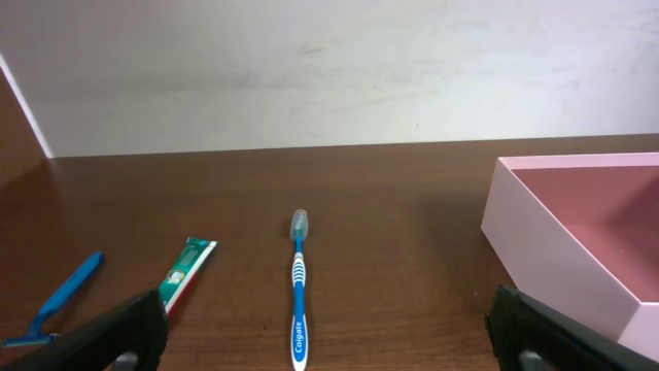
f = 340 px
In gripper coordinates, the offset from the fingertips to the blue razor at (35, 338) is 25.0 cm left, 16.8 cm down and 12.4 cm forward.
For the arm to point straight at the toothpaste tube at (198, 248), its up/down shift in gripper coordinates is 15.3 cm down.
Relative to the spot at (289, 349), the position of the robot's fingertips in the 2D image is higher.
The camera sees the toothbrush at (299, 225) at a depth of 38.6 cm.
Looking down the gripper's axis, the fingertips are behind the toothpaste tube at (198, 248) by 23.0 cm.
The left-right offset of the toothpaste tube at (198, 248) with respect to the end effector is 14.6 cm left.
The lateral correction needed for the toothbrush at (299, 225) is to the left.
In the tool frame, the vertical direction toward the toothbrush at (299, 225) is down.
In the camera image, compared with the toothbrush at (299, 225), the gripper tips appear lower.
